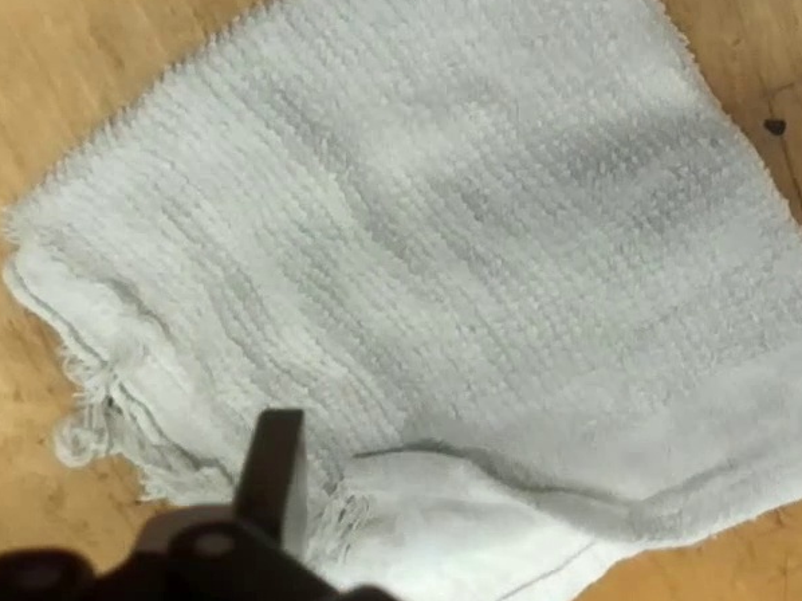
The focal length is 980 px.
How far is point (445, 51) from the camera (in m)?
0.285
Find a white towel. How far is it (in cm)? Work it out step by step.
Location: (420, 226)
Endpoints: (145, 485), (727, 119)
Span in pixels = √((727 − 145)² + (485 − 119)²) = 688 px
Actual span ≈ 21.4 cm
Depth = focal length × actual span / span in pixels = 980 × 21.4 / 688 = 30.5 cm
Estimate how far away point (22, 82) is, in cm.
31.2
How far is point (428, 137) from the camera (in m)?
0.293
